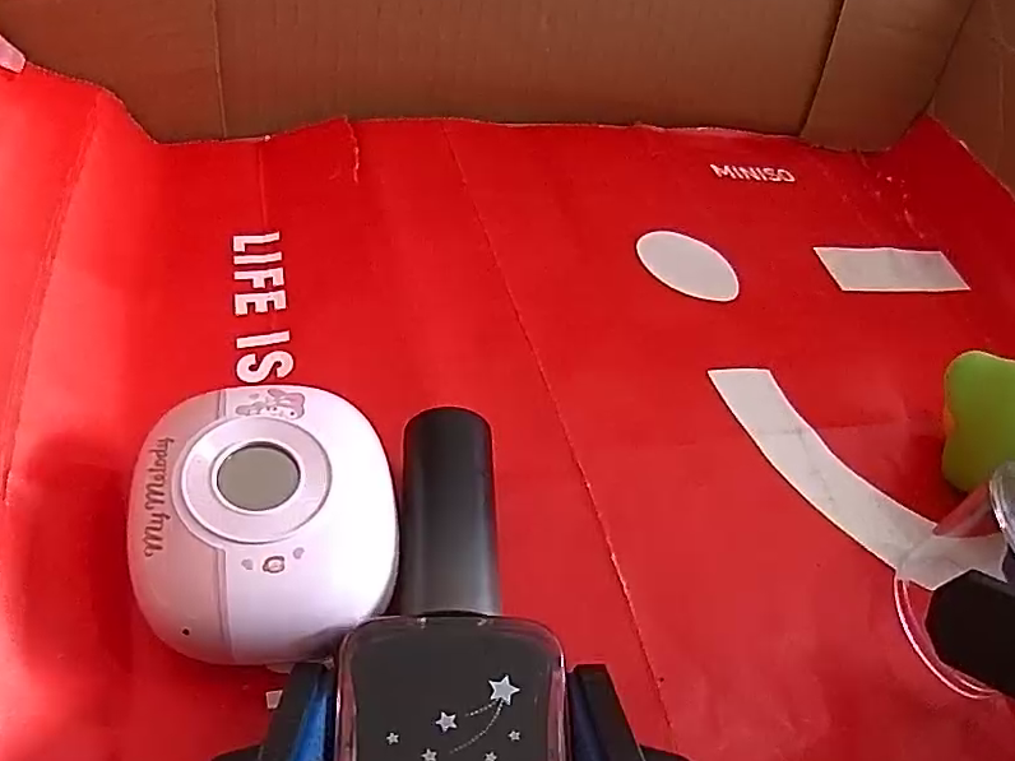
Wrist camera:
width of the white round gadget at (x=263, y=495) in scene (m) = 0.04
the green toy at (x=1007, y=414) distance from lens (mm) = 148
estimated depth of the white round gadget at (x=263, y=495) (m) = 0.12
